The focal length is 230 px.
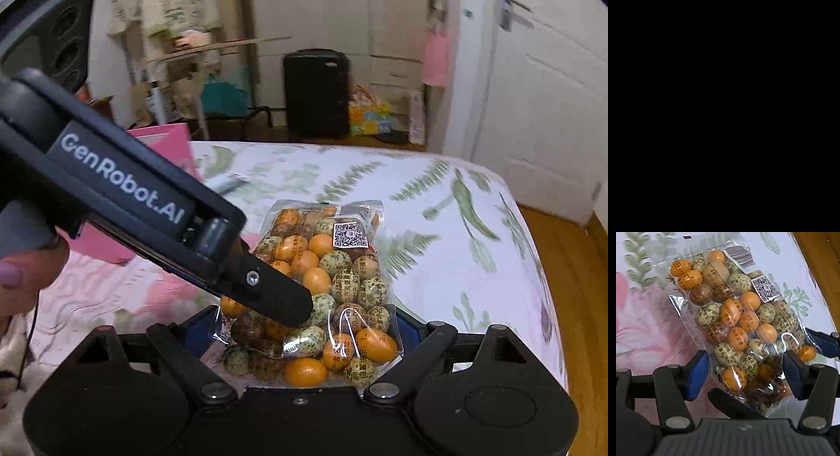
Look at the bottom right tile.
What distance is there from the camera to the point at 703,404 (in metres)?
0.240

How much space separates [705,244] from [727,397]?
0.228m

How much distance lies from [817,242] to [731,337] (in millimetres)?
1411

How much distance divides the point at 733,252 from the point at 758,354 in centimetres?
8.3

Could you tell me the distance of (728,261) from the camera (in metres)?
0.170

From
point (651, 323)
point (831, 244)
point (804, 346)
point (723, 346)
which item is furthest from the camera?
point (831, 244)

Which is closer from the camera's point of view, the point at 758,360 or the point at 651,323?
the point at 758,360

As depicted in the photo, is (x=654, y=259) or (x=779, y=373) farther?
(x=654, y=259)

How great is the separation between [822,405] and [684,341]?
20.0 cm

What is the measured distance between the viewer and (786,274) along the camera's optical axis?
35.5 centimetres

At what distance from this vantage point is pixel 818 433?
0.061m

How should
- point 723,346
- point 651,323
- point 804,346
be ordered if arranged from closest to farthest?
point 723,346 → point 804,346 → point 651,323

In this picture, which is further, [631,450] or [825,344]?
[825,344]

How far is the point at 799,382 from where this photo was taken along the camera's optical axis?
110 mm

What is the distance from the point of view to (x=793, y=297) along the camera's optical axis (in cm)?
34.8

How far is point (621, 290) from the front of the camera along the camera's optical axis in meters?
0.234

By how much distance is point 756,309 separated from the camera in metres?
0.165

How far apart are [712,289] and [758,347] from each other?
5.3cm

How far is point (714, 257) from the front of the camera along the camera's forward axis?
17.0 centimetres

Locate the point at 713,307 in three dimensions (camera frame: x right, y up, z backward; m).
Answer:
(-0.010, 0.025, -0.160)

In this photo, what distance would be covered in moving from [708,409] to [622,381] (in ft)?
0.538

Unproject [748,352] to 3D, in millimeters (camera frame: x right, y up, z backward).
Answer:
(14, -6, -156)

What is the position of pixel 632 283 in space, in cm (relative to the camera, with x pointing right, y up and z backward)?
(-10.9, 6.5, -24.2)
